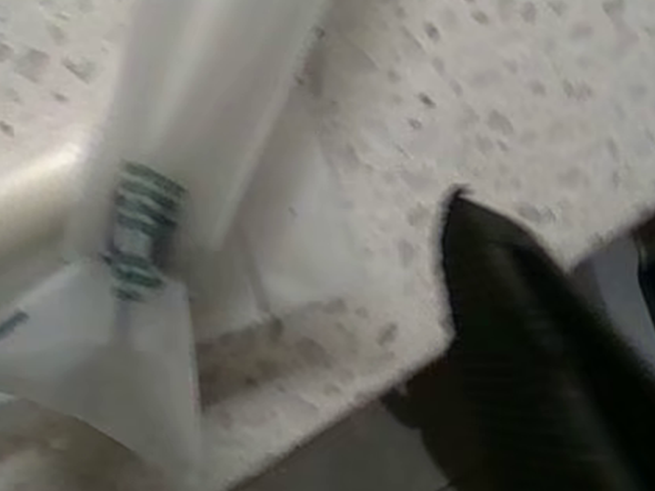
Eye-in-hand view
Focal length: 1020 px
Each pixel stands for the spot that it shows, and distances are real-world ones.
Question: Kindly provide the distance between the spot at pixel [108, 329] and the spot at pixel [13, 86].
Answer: 0.046 metres

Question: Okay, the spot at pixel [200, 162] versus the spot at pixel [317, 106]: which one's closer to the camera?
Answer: the spot at pixel [200, 162]

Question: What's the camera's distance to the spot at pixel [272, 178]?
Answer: 0.159 metres

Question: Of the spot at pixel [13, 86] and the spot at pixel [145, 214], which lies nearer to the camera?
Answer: the spot at pixel [145, 214]

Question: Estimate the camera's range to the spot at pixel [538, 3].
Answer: 0.165 metres

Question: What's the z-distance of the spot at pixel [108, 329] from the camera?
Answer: 0.135 metres

